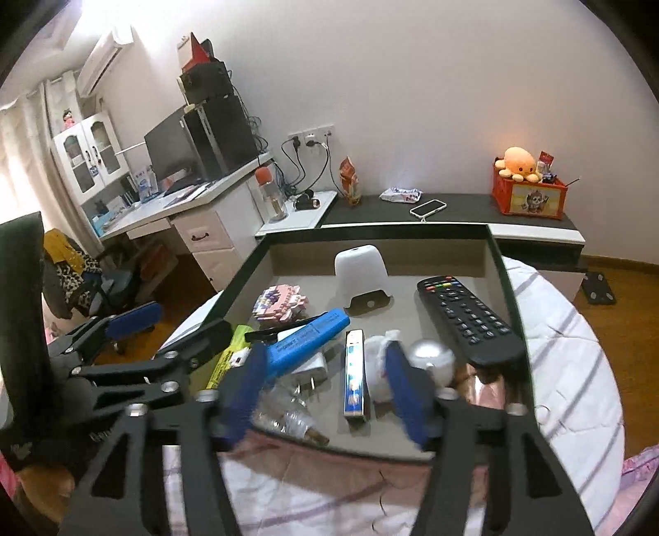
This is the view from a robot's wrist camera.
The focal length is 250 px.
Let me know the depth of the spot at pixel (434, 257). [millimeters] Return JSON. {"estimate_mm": 271}
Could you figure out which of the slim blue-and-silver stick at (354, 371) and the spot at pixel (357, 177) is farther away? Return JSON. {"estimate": "spot at pixel (357, 177)"}
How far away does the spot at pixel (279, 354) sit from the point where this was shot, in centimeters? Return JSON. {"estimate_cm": 19.8}
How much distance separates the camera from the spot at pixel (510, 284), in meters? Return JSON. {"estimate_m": 0.167}
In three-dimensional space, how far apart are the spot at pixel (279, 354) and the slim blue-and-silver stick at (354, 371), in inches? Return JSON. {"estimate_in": 2.4}
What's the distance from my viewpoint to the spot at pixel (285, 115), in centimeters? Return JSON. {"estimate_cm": 104.4}
